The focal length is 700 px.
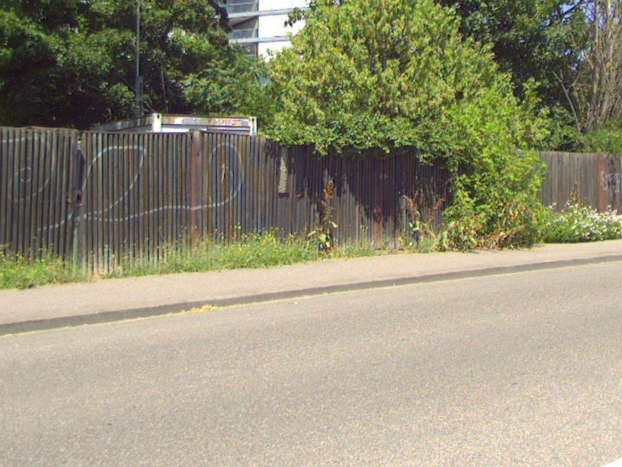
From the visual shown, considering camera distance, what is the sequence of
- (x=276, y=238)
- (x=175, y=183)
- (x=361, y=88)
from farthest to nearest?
1. (x=361, y=88)
2. (x=276, y=238)
3. (x=175, y=183)

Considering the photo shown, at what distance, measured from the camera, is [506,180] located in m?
15.2

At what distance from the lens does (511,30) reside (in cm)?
2044

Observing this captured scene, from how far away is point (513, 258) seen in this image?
479 inches

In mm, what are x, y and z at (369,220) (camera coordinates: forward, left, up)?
(13520, -1105, 255)

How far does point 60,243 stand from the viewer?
9655mm

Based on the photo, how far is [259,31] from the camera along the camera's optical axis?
7787 centimetres

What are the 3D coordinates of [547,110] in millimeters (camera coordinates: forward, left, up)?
(21585, -7232, 3637)

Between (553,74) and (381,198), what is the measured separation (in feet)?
33.7

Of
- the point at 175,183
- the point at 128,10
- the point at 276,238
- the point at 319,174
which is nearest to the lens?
the point at 175,183

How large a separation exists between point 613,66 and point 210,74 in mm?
17879

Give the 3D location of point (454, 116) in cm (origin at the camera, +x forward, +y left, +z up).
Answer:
(1435, -294, 231)

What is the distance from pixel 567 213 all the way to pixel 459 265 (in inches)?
244

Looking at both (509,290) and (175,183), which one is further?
(175,183)

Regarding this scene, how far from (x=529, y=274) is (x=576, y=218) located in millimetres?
5858

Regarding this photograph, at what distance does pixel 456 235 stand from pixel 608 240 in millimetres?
3636

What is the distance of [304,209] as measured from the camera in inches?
492

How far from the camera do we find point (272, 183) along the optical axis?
12.0 metres

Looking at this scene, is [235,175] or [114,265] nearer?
[114,265]

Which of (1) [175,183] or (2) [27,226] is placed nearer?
(2) [27,226]

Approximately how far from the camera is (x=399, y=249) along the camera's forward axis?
1279 centimetres

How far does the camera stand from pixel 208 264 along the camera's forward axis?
1055cm

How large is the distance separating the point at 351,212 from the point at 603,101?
10860 millimetres
